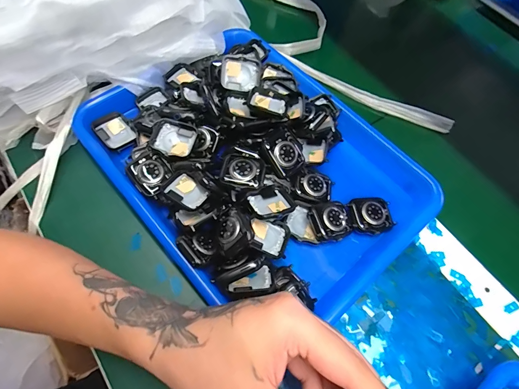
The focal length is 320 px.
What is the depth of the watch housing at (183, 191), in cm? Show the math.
Edge pixels: (172, 180), (200, 206)
Real span ≈ 3.7 cm
Span in the image = √((200 − 172)² + (206 − 180)²) = 38 px
Distance from the camera = focal length × real span / span in the image = 320 × 3.7 / 38 = 31.2 cm
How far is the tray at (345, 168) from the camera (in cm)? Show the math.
Edge pixels: (98, 95), (334, 322)
Real span ≈ 34.2 cm
Span in the image = √((334 − 98)² + (322 − 95)²) = 327 px
Distance from the camera = focal length × real span / span in the image = 320 × 34.2 / 327 = 33.5 cm
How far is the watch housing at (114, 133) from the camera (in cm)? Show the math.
Edge pixels: (104, 116), (123, 146)
Real span ≈ 4.0 cm
Span in the image = √((123 − 104)² + (146 − 116)²) = 36 px
Distance from the camera = focal length × real span / span in the image = 320 × 4.0 / 36 = 35.6 cm
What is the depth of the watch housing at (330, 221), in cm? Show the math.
Edge pixels: (324, 202), (336, 240)
Real span ≈ 3.8 cm
Span in the image = √((336 − 324)² + (240 − 202)²) = 40 px
Distance from the camera = focal length × real span / span in the image = 320 × 3.8 / 40 = 30.4 cm
